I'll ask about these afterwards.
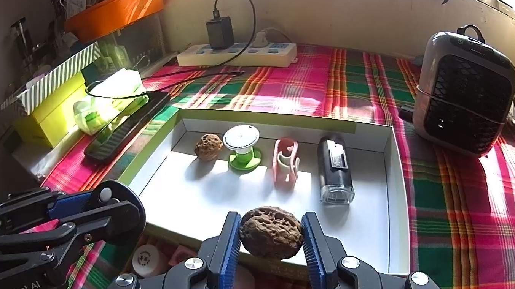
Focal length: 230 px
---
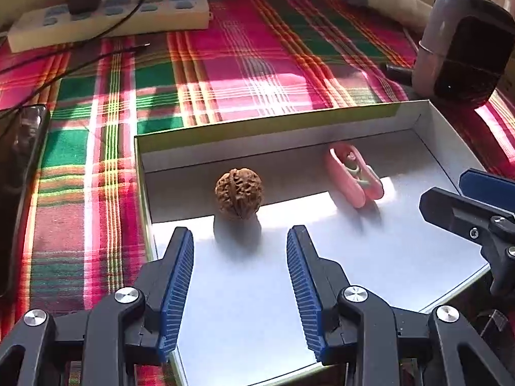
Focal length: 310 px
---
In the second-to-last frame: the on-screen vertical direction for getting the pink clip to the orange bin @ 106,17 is up
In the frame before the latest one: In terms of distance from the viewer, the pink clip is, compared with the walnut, farther.
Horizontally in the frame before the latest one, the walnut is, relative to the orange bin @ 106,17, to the right.
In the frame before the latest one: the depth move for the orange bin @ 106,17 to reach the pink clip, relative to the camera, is closer
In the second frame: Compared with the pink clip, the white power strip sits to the left in the photo.
